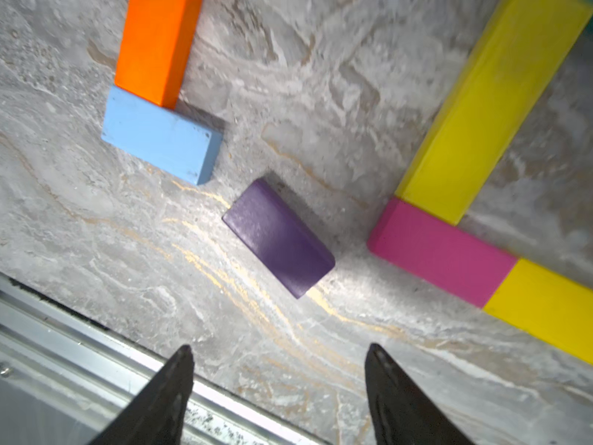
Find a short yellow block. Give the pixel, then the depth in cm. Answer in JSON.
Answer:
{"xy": [560, 308], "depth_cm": 12.6}

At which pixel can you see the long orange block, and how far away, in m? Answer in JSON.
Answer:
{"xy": [156, 50], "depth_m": 0.118}

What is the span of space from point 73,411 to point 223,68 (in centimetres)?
26.9

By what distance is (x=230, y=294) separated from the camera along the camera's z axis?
0.16 m

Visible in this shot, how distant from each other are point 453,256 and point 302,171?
85mm

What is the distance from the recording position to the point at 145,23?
116 millimetres

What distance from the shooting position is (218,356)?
0.17 meters

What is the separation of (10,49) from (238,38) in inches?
5.66

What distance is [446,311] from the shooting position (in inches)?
5.84

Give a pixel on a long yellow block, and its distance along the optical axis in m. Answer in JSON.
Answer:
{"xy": [491, 111], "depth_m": 0.110}

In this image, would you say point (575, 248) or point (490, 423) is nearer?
point (575, 248)

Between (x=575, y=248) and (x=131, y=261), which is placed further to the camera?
(x=131, y=261)

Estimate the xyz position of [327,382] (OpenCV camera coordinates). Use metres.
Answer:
(0.020, 0.098, 0.167)

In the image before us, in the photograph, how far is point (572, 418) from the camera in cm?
15.6

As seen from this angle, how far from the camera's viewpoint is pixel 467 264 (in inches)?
4.94

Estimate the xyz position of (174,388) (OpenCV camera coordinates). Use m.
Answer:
(-0.039, 0.049, 0.077)

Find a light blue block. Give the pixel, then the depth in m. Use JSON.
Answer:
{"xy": [160, 135], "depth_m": 0.127}

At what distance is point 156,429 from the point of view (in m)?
0.07

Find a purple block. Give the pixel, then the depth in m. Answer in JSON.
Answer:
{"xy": [277, 239], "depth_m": 0.133}

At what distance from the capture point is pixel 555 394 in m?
0.15

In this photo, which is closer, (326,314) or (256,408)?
(326,314)

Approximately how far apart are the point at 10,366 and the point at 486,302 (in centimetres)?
34.2

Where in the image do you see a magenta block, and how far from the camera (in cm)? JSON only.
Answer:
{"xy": [437, 252], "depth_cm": 12.5}
